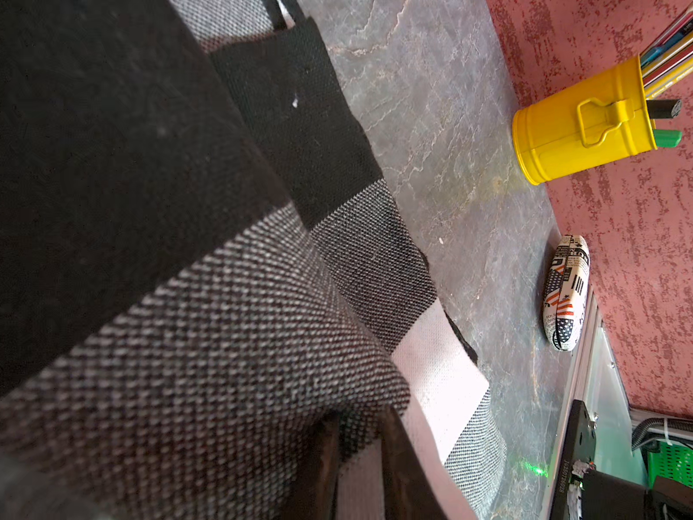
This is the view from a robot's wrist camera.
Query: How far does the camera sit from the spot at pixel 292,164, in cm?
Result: approx. 14.3 cm
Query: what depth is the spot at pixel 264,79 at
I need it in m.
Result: approx. 0.138 m
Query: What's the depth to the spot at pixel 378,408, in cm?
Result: approx. 9.6 cm
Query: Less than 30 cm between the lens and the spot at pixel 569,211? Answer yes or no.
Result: no
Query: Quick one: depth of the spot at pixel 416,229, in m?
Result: approx. 0.207 m
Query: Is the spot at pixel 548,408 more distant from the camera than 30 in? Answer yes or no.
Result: no
